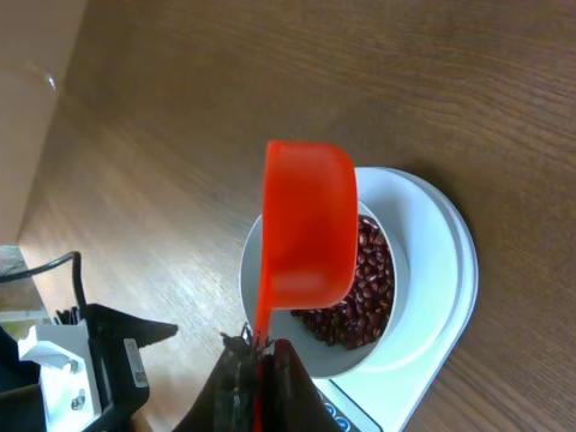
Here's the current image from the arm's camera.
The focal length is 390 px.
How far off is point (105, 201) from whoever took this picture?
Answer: 62.7 cm
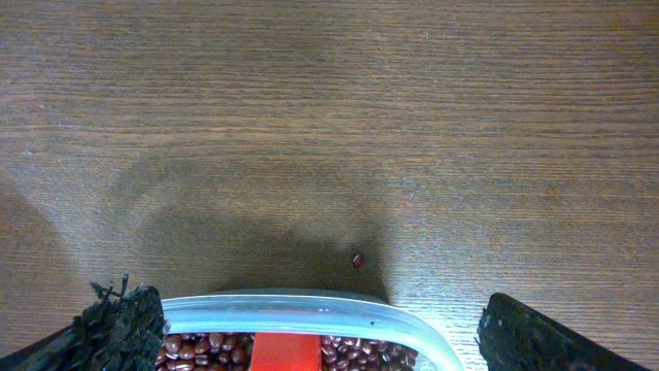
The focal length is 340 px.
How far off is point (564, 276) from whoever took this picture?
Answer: 19.9 cm
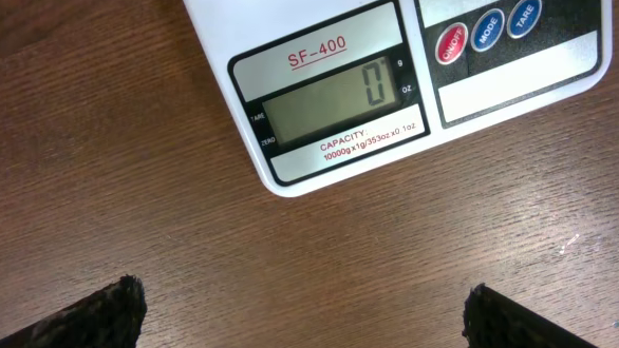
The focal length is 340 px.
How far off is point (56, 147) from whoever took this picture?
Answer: 15.9 cm
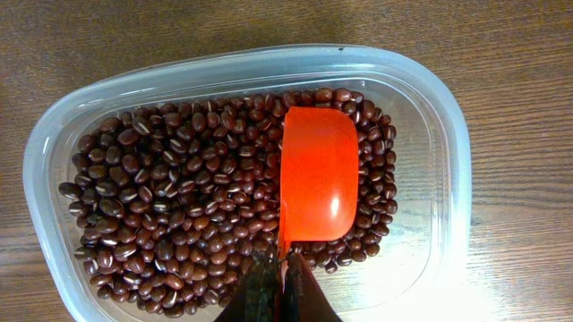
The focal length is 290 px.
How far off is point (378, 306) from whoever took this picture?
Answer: 20.0 cm
